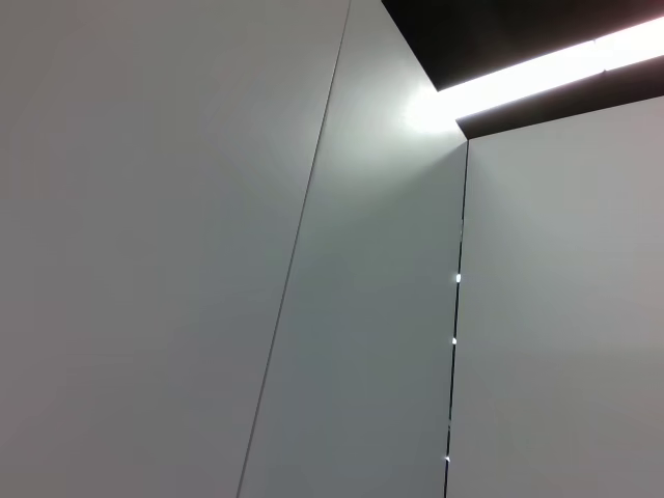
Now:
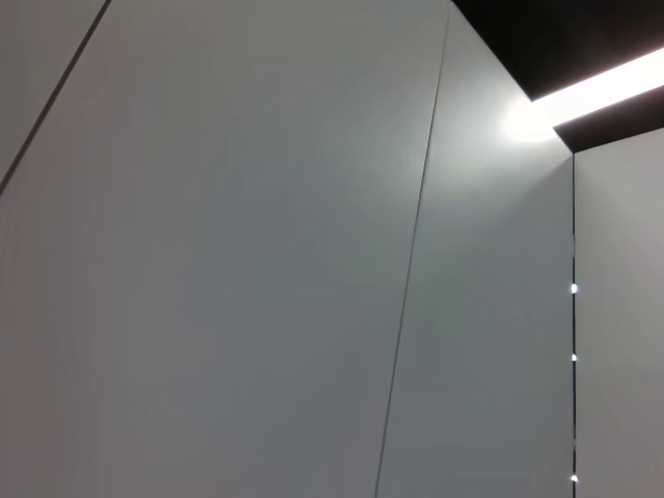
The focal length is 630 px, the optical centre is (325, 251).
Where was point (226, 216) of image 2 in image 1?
[81, 167]
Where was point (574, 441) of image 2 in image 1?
[449, 422]
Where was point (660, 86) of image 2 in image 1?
[554, 88]
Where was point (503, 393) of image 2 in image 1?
[383, 376]
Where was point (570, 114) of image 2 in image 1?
[469, 107]
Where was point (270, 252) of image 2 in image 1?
[134, 213]
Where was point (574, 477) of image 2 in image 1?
[447, 457]
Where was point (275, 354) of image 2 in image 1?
[132, 327]
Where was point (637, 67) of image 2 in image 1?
[534, 67]
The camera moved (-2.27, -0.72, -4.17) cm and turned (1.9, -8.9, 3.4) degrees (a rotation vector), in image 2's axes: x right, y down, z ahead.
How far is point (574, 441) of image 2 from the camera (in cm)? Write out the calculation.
Same point in image 1: (449, 422)
Lens distortion: small
With the camera's turn undone = (449, 422) rotated by (-1.9, 8.9, -3.4) degrees = (568, 442)
Shift in x = 568 − 574 = -6 px, too small to triangulate
Depth ≈ 90.1 cm
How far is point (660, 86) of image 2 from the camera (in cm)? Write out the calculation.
Same point in image 1: (554, 88)
Lens distortion: small
With the camera's turn undone = (554, 88) rotated by (-1.9, 8.9, -3.4) degrees = (659, 82)
Shift in y = 82 − 86 = -4 px, too small to triangulate
Depth ≈ 259.7 cm
